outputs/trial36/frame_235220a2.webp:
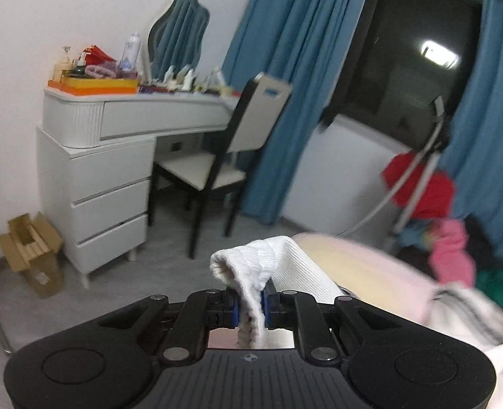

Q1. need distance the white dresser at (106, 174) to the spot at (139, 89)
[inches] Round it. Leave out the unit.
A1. 14

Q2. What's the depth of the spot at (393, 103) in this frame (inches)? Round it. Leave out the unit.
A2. 54

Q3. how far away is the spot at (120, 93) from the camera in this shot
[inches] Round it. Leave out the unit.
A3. 28

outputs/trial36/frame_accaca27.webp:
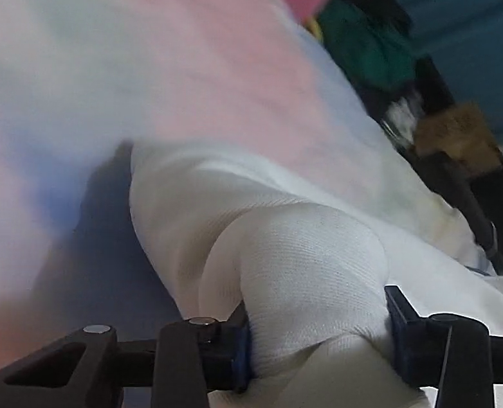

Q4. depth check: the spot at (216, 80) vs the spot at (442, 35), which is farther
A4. spot at (442, 35)

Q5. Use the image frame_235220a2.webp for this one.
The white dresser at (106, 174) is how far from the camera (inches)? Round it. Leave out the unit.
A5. 31

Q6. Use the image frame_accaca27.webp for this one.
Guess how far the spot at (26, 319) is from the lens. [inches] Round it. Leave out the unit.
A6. 9

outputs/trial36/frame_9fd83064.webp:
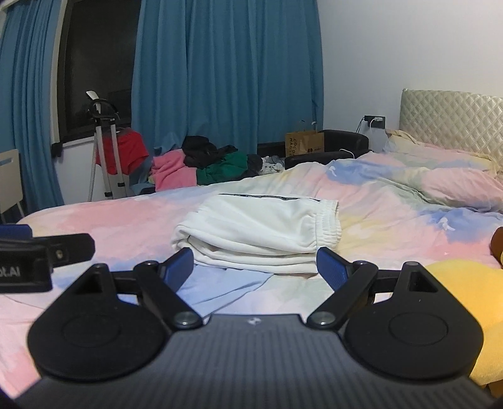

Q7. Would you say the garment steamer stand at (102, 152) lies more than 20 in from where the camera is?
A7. Yes.

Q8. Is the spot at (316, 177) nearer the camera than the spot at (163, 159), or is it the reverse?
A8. spot at (316, 177)

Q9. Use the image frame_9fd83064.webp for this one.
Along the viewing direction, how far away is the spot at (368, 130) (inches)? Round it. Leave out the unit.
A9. 59

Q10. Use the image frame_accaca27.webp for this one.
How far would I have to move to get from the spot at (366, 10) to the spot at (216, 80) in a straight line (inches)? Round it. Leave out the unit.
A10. 38

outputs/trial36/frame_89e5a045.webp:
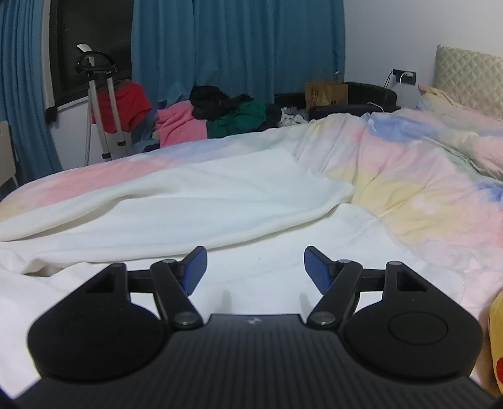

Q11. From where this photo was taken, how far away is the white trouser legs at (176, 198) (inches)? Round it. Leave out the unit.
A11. 16

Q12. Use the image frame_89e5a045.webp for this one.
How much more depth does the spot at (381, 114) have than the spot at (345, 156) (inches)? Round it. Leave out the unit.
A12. 11

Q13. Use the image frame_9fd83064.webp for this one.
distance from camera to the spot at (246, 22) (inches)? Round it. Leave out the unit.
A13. 61

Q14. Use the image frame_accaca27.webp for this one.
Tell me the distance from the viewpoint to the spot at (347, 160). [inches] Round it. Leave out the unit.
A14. 25

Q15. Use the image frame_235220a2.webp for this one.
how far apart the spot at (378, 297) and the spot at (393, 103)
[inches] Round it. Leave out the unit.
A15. 56

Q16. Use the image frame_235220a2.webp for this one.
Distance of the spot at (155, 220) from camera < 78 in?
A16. Yes.

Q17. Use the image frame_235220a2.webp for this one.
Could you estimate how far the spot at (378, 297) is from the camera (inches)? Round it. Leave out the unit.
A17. 17

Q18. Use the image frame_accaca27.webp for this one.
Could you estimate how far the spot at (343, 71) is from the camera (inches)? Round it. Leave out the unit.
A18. 46

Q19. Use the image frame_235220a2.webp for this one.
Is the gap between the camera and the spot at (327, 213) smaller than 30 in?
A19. No.

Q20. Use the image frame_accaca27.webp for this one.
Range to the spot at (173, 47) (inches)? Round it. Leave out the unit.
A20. 16

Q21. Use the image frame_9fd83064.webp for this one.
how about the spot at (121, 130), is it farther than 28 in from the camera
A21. Yes.

